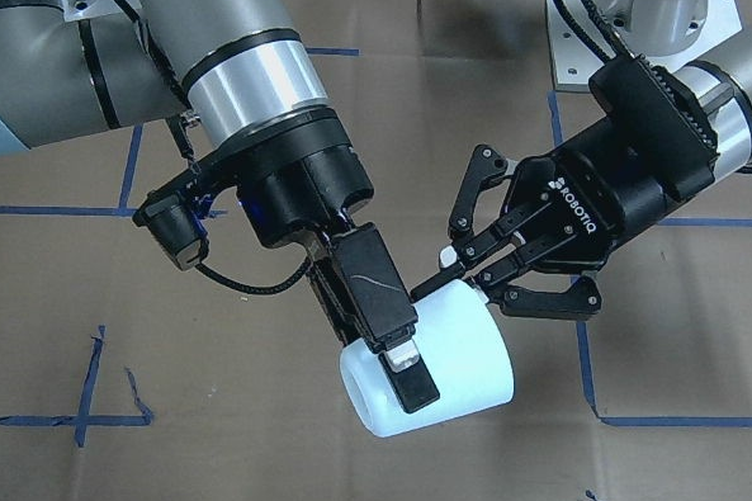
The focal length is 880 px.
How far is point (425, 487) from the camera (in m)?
0.826
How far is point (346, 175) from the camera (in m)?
0.504
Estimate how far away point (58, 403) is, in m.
0.848
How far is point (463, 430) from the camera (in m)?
0.852
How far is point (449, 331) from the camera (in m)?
0.511
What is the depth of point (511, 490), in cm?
82.8
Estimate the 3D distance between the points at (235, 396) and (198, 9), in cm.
45.4
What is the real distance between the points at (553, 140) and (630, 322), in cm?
25.0
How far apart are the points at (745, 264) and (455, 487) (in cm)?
41.2
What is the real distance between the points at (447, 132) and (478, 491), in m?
0.430
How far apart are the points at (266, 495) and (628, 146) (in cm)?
47.2
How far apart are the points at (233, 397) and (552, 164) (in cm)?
44.4
